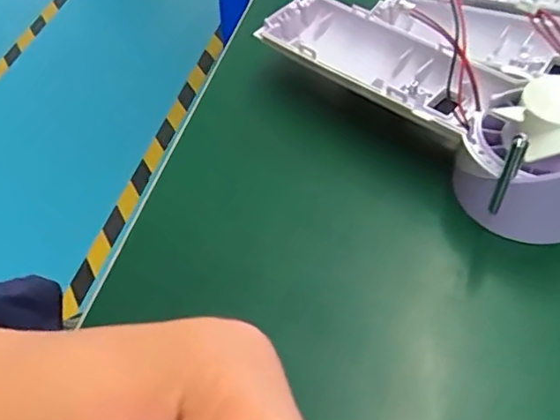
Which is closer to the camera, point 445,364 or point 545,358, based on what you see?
point 545,358

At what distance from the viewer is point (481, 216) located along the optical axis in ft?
0.722

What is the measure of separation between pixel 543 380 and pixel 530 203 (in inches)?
9.92

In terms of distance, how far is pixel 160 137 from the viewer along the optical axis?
54.03 inches

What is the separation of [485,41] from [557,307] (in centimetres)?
17.6

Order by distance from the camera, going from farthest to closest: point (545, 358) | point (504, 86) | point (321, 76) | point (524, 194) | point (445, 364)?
point (445, 364)
point (545, 358)
point (321, 76)
point (504, 86)
point (524, 194)

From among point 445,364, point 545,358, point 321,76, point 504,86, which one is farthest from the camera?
point 445,364

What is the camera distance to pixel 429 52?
0.839ft

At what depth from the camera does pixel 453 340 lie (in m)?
0.415

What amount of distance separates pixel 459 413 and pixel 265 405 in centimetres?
41.0

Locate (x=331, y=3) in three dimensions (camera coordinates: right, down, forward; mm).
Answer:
(26, -105, 281)

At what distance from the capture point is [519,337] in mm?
380

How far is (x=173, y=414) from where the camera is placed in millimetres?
98

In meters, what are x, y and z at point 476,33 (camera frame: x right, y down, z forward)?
(0.106, -0.095, 0.294)

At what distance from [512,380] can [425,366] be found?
0.068 metres

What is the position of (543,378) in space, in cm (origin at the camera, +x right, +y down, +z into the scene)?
(19.6, 12.5, 39.3)

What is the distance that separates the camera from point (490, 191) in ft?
0.688

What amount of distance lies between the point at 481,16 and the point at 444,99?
0.221ft

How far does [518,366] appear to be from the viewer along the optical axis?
0.398 metres

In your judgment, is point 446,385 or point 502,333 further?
point 446,385

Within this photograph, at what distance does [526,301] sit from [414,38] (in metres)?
0.199

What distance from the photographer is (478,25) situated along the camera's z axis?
0.950 feet

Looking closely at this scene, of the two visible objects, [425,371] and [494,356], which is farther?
[425,371]
